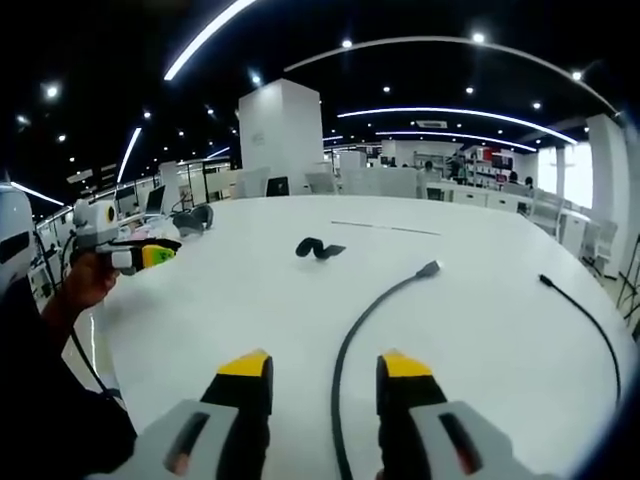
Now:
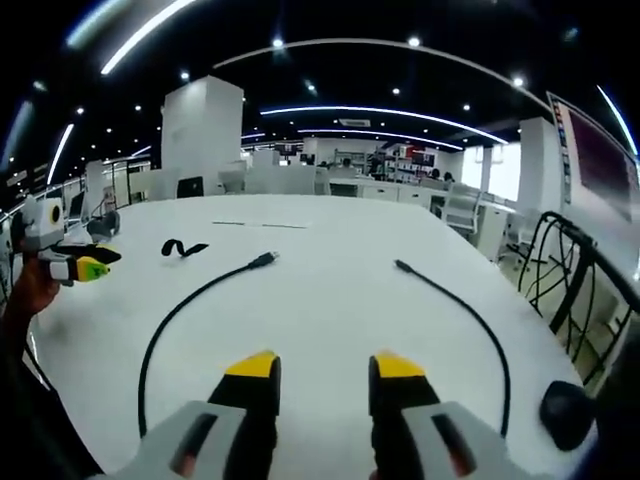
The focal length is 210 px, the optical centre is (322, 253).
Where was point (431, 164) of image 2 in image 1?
[510, 167]
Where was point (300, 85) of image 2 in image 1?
[375, 87]
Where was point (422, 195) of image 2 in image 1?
[509, 201]
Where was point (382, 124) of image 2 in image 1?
[458, 125]
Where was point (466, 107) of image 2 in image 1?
[536, 105]
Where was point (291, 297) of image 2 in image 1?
[478, 311]
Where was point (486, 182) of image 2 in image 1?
[561, 187]
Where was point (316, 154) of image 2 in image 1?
[396, 157]
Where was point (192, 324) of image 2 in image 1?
[385, 350]
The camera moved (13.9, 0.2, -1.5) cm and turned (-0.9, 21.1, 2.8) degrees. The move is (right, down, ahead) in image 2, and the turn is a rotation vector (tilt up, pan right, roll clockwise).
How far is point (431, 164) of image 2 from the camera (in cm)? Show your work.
Same point in image 1: (510, 167)
Lens distortion: too large to triangulate
Depth ≈ 453.2 cm
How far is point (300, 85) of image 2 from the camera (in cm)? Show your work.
Same point in image 1: (375, 87)
Lens distortion: too large to triangulate
Depth ≈ 322.6 cm
